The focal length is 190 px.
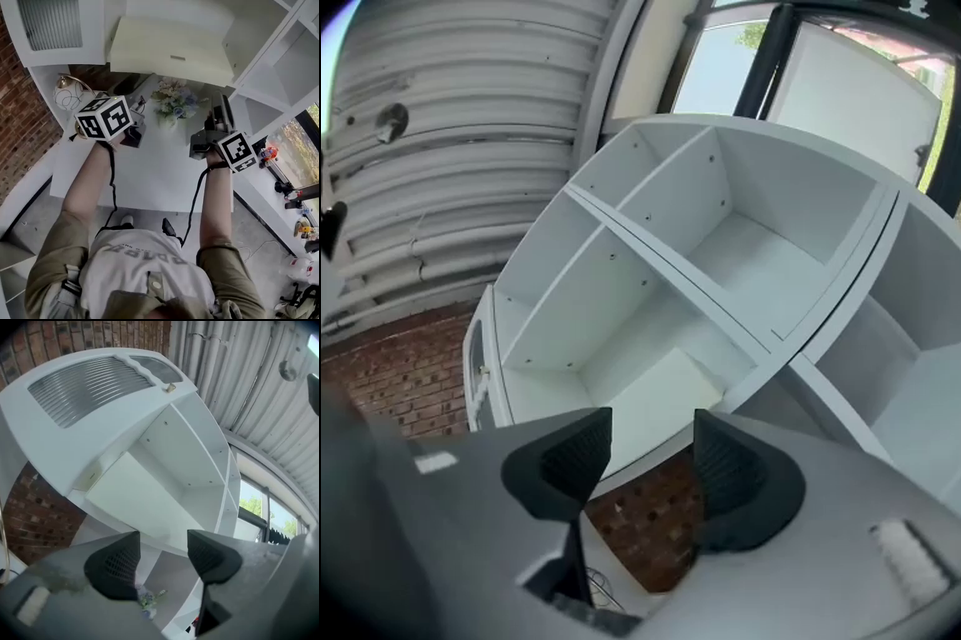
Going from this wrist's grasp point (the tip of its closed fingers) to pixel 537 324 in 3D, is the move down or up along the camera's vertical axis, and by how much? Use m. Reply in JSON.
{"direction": "up", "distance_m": 0.043}

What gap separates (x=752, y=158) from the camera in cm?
24.2

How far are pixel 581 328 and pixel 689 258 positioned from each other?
0.322 m

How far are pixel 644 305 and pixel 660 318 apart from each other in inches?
2.39

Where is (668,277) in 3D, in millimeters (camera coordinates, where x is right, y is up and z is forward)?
(31, 49, 207)

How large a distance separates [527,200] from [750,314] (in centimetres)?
160.8

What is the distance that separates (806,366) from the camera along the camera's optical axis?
4.80 inches

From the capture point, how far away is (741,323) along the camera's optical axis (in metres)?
0.159

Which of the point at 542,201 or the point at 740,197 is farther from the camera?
the point at 542,201

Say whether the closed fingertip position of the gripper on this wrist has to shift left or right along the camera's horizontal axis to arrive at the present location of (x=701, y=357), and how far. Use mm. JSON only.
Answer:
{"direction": "right", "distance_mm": 134}

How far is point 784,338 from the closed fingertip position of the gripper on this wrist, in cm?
13.2

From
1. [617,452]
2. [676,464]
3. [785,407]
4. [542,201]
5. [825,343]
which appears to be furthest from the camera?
[542,201]

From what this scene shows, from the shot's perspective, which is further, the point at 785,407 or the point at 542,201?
the point at 542,201

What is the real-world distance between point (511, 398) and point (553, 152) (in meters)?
1.535

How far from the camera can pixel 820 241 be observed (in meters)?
0.263

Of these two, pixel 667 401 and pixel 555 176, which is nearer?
pixel 667 401

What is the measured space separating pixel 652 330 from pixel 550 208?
456mm

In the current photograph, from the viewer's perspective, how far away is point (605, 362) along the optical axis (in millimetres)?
523

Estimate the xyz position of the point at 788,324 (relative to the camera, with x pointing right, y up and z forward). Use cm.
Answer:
(12.8, -0.4, 13.9)

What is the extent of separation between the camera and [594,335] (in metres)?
0.486

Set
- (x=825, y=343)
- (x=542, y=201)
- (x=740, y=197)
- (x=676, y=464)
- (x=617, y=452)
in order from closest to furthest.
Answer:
(x=825, y=343), (x=617, y=452), (x=740, y=197), (x=676, y=464), (x=542, y=201)

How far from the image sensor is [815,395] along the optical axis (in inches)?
4.66

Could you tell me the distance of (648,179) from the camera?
27.2 cm

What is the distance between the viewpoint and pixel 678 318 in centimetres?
44.5

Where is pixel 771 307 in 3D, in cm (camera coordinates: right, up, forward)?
(27.4, 2.7, 34.5)

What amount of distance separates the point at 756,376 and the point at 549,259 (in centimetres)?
64.3

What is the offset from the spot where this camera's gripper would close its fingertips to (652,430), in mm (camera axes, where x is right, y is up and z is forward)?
(10, -41, 37)
